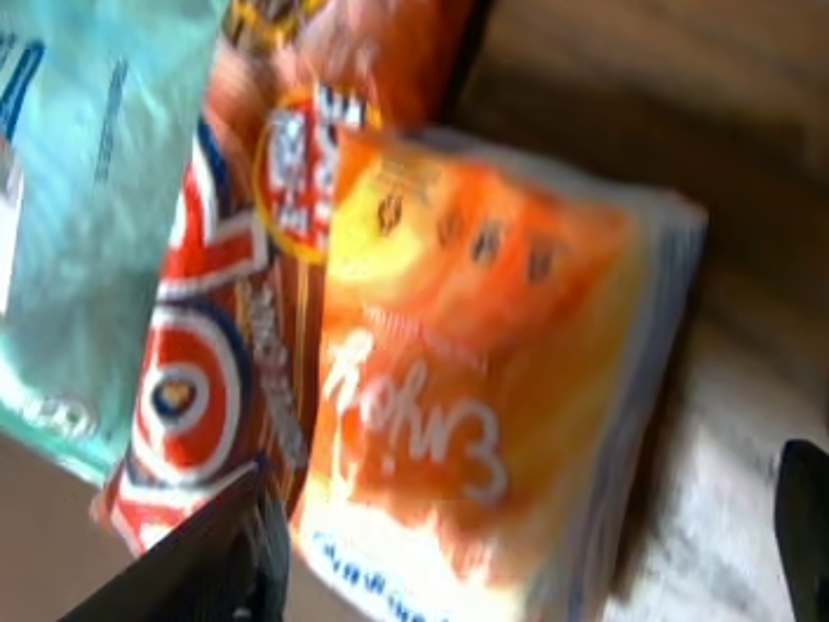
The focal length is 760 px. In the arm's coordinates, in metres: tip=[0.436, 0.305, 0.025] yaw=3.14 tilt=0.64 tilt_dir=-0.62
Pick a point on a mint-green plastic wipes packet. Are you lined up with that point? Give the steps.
Mint-green plastic wipes packet: pixel (71, 45)
Spot straight below the gripper: (508, 522)
Gap right in the picture ≈ -0.086 m
Gap up in the picture ≈ 0.066 m
Picture right, in the arm's axes = (cos(yaw), sin(yaw)) = (cos(3.14), sin(3.14)) = (-1.000, 0.002)
Picture up, in the arm's axes = (-sin(yaw), cos(yaw)) = (-0.002, -1.000)
Move = gap right × picture right + gap up × picture up = -0.086 × (-1.000, 0.002) + 0.066 × (-0.002, -1.000) = (0.086, -0.066) m
New position = tip + move = (0.436, 0.305) + (0.086, -0.066) = (0.522, 0.239) m
Length of the move = √(0.086² + (-0.066)²) = 0.108 m
Lined up (within 0.02 m)? 0.108 ≥ 0.02, so no
